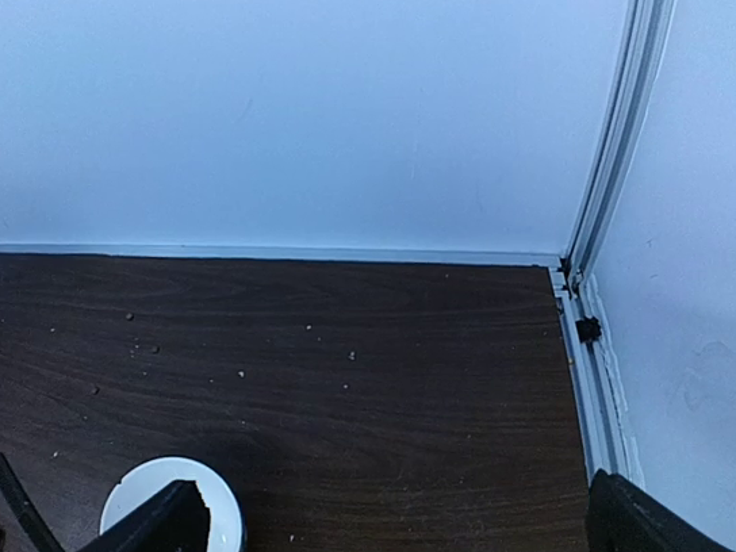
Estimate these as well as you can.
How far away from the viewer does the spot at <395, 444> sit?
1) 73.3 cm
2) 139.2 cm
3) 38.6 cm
3) 38.6 cm

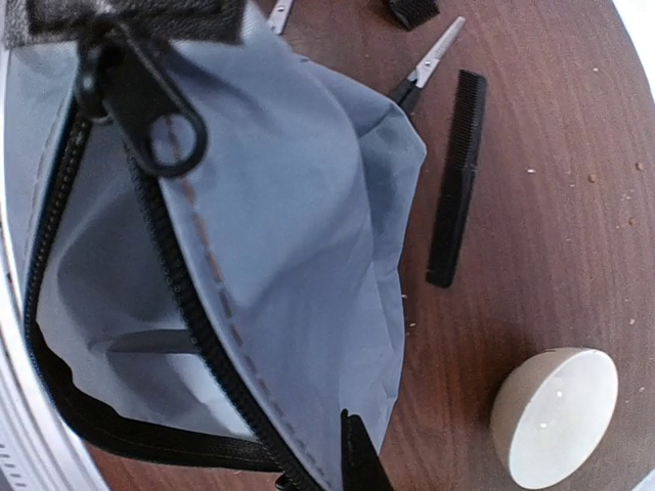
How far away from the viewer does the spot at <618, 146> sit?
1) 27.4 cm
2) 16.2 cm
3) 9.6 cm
1) 27.4 cm

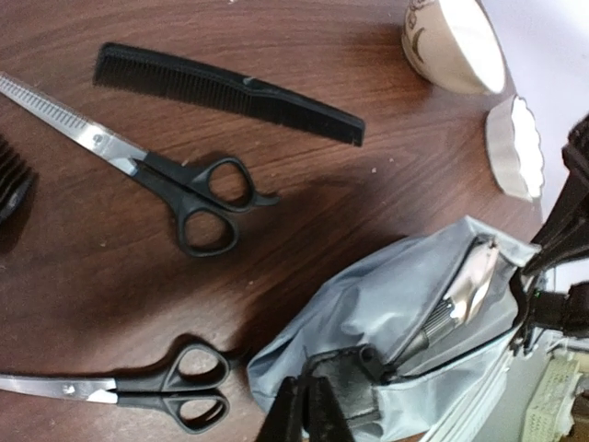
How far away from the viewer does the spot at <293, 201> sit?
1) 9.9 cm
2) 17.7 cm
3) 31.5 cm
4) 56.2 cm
2) 17.7 cm

